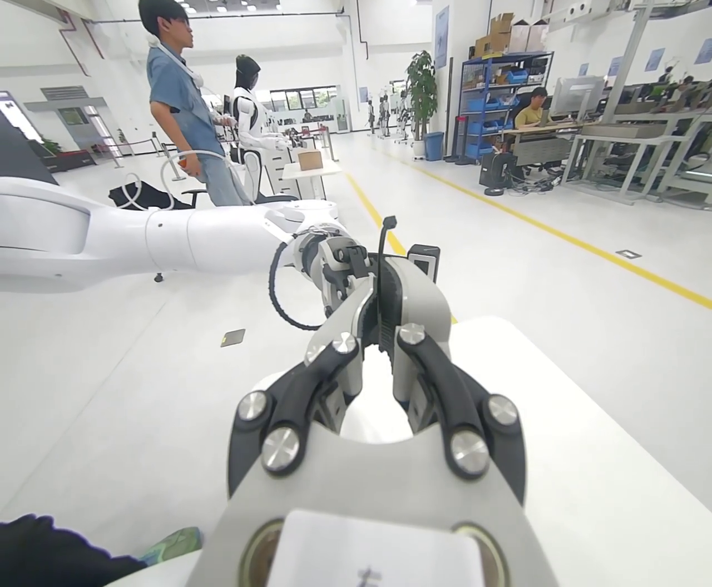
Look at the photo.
[request] Estimate the camera's range to point x=336, y=185. (Unit: m) Roughly is fine.
[reply] 4.3 metres
[request] How far away does point x=92, y=123 sit from the point where this was shot? (Unit: m) Roughly is fine.
[reply] 4.9 metres
[request] Need to know the nearer one: point x=581, y=275 or point x=232, y=279.
[reply] point x=581, y=275
[request] How far off is point x=271, y=44 from whoever took this picture? (Unit: m) Roughly is fine.
[reply] 5.4 metres
[request] how far away is point x=484, y=357 from the camera in this shot
(Unit: m) Roughly is fine.
[reply] 0.5 metres
[request] How far back from the lens is point x=589, y=373? (Unit: m) Roughly is fine.
[reply] 1.2 metres
[request] Tell me the distance between point x=92, y=123 and point x=484, y=357. (Unit: m) Roughly is fine.
[reply] 8.1 metres
